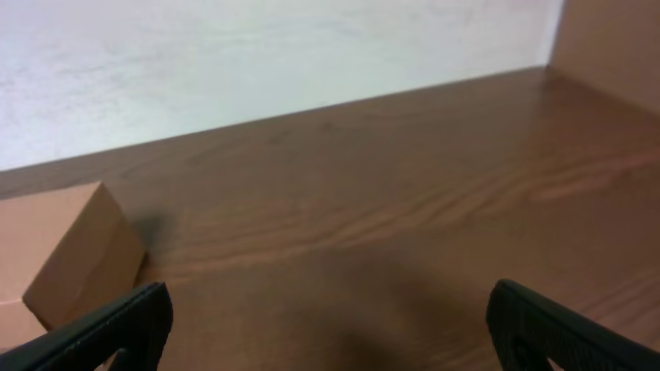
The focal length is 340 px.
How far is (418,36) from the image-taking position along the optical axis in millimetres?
593

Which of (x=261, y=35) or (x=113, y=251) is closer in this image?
(x=113, y=251)

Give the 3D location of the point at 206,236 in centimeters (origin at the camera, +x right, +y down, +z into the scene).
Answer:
(-14.1, 6.1, 39.1)

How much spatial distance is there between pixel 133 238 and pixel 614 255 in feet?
1.563

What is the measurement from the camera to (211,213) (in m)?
0.424

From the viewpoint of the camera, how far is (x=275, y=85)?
0.599 meters

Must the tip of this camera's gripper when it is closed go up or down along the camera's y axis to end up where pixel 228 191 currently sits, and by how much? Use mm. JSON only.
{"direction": "up", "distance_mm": 25}

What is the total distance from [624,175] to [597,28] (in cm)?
31.1

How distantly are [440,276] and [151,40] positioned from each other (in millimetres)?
538

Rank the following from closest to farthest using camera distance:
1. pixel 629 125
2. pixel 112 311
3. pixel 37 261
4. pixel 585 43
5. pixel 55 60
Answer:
pixel 112 311
pixel 37 261
pixel 629 125
pixel 55 60
pixel 585 43

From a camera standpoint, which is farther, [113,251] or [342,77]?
[342,77]

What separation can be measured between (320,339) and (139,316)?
0.717 ft

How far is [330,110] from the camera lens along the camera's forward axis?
620mm

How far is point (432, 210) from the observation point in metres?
0.377

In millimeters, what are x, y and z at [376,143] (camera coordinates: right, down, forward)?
(75, -61, 506)

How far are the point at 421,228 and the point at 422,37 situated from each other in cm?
39.5

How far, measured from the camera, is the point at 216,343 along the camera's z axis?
28.3cm

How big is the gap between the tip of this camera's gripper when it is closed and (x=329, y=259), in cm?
24.9

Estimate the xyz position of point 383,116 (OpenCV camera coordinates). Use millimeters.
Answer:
(96, -115, 574)

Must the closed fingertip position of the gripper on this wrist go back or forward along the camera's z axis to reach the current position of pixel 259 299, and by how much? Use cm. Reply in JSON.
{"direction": "forward", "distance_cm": 21.8}

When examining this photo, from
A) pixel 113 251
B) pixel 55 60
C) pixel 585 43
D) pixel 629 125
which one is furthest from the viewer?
pixel 585 43

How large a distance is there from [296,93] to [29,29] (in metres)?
0.405

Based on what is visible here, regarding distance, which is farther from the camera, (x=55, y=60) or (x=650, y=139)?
(x=55, y=60)

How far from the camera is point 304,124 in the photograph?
0.587m

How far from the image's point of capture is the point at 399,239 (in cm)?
34.9

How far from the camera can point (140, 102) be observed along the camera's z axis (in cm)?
57.4

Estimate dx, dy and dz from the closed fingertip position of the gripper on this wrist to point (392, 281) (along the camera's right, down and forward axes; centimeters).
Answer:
(6.1, 5.6, 21.5)
